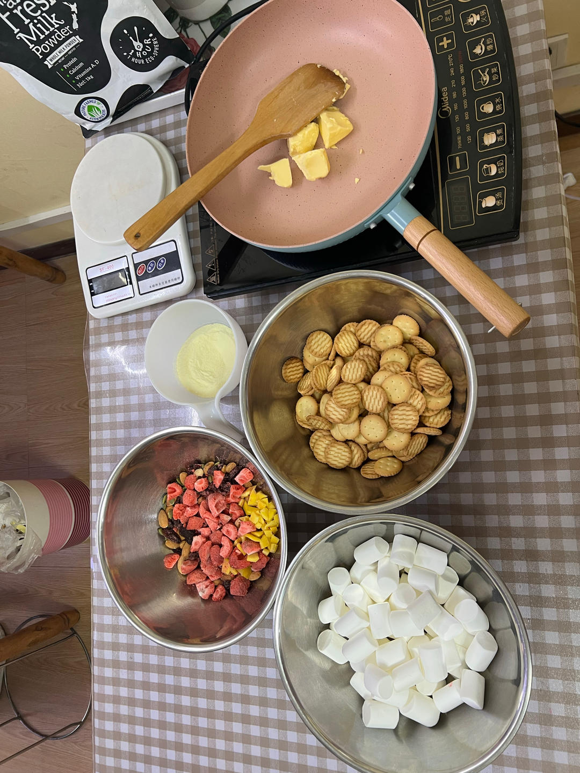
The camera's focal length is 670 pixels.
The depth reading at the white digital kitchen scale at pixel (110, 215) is 0.880 meters.
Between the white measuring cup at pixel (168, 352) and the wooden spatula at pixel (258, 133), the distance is 0.279 meters.
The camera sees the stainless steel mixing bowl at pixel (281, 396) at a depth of 0.764 meters.
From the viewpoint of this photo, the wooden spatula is 0.736 meters away.
